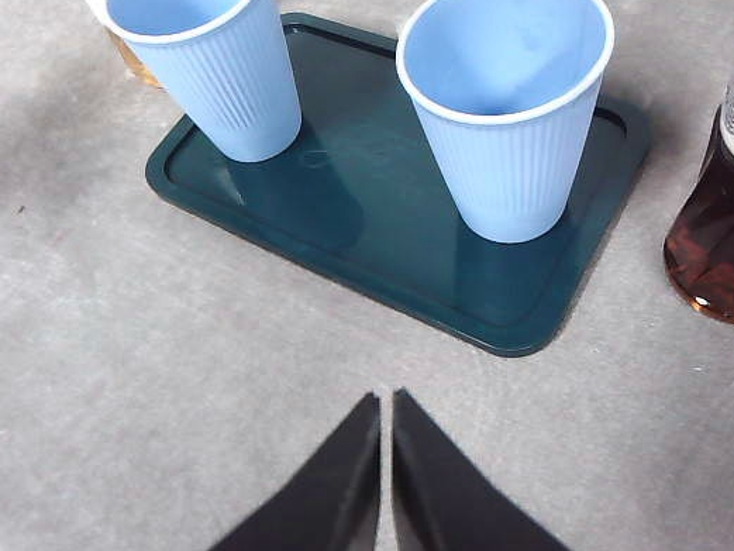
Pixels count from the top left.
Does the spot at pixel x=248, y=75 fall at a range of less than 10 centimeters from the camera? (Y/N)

N.

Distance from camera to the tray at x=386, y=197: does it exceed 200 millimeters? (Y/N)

Y.

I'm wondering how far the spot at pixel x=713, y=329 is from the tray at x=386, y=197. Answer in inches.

6.8 inches.

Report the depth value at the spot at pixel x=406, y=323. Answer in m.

0.314 meters.

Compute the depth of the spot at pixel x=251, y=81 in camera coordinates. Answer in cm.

32.0 centimeters.

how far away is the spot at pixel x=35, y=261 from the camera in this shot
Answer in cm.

38.4 centimeters.

